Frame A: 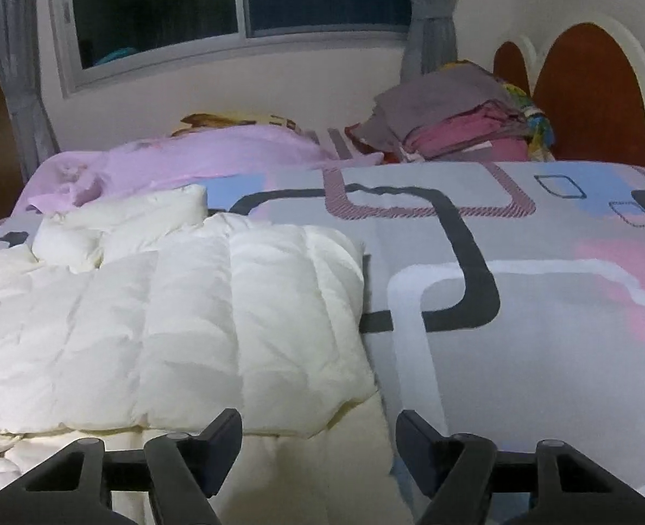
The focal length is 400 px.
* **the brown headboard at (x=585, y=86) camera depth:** 1.032 meters.
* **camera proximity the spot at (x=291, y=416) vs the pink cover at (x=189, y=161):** The spot at (x=291, y=416).
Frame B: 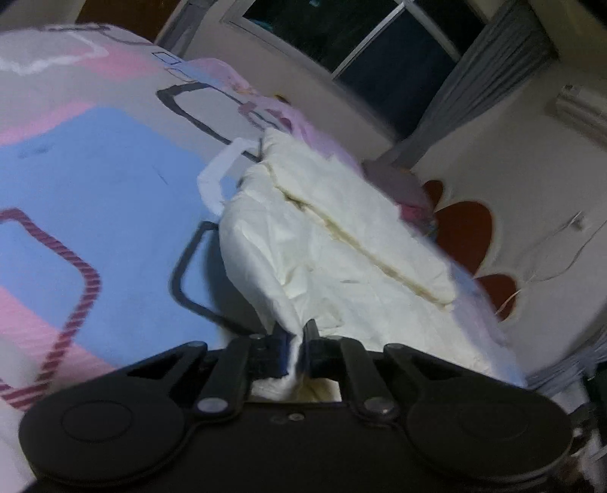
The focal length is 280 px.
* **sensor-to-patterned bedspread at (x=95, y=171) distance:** 0.192 meters.
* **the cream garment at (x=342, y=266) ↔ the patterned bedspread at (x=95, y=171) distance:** 0.273 meters.
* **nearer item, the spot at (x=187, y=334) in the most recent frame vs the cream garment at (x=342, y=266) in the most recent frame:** The spot at (x=187, y=334) in the most recent frame.
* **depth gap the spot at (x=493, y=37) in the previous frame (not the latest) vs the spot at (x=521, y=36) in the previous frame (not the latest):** 0.213 meters.
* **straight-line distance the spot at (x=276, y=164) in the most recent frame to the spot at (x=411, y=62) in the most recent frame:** 1.999 meters.
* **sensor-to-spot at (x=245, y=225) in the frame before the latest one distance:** 0.366 meters.
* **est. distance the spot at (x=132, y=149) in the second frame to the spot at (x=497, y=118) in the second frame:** 2.627 meters.
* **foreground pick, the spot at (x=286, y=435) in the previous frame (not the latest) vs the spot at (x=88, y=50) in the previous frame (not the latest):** The spot at (x=286, y=435) in the previous frame (not the latest).
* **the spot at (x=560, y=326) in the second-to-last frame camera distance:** 0.272 meters.
